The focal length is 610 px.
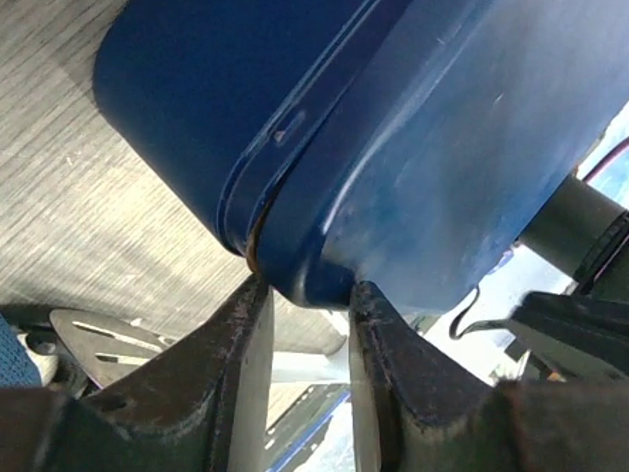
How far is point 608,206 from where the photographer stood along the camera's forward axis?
424 millimetres

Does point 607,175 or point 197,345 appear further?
point 607,175

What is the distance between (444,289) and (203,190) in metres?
0.10

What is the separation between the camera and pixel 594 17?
158mm

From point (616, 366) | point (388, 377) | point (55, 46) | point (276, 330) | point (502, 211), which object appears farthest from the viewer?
point (276, 330)

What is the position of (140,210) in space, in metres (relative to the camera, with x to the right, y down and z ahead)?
(-0.052, -0.008, 0.182)

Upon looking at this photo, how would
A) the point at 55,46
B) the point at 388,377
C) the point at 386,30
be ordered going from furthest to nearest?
the point at 55,46 > the point at 386,30 > the point at 388,377

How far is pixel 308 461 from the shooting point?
48.3 centimetres

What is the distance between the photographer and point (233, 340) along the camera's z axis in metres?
0.10

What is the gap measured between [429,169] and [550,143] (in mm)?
79

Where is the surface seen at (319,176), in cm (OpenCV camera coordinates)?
(0.1, -1.1, 11.3)

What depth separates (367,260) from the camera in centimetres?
14.0

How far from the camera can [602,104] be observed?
213 millimetres

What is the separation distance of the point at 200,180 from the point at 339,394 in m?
0.34

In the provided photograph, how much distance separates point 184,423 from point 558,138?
17.9cm

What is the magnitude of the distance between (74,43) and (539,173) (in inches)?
5.89

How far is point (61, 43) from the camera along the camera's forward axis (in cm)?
13.2

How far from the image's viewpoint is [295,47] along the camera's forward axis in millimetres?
115

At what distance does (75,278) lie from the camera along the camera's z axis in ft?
0.59

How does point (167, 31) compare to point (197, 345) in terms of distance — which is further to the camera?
point (167, 31)

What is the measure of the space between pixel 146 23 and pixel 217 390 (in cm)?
8.9

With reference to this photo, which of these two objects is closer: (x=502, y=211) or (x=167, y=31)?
(x=167, y=31)

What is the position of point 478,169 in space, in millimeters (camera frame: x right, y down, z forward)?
(43, -17, 160)
